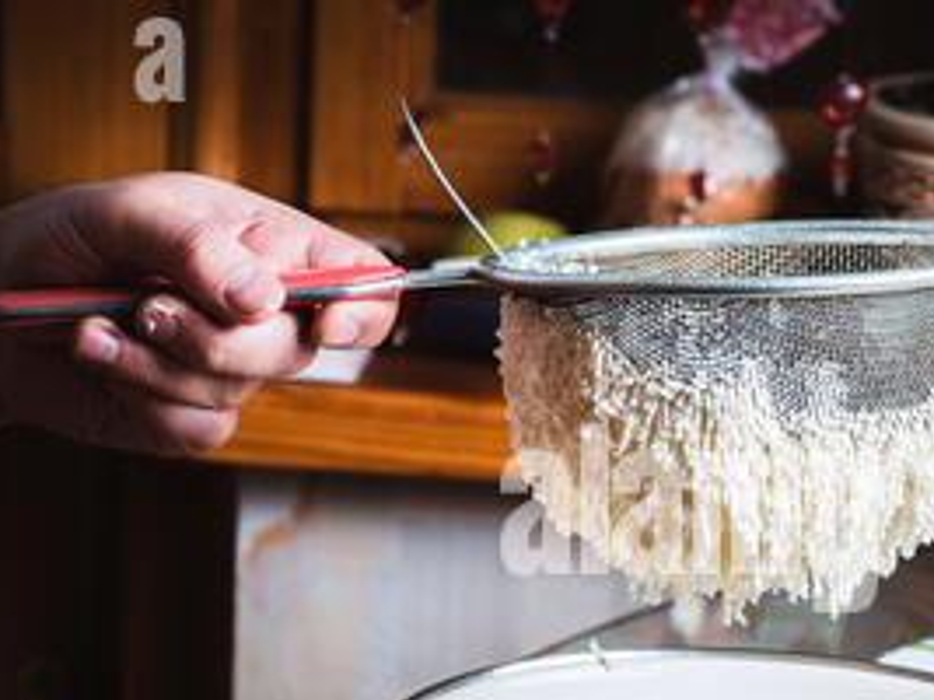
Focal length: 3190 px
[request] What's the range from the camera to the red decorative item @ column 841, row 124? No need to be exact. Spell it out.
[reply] one hundred seventy-two centimetres
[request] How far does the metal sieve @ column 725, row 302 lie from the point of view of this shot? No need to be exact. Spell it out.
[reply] one hundred three centimetres
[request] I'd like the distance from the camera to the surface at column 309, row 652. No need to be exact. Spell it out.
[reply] one hundred seventy-four centimetres
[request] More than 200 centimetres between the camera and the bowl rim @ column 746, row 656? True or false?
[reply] false
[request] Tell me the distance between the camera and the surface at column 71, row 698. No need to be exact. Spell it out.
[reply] one hundred eighty-two centimetres
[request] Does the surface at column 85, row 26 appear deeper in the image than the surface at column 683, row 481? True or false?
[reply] true
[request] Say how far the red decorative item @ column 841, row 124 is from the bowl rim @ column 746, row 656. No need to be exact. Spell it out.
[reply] seventy centimetres
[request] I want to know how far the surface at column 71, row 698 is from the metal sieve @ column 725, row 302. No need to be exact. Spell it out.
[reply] eighty-nine centimetres
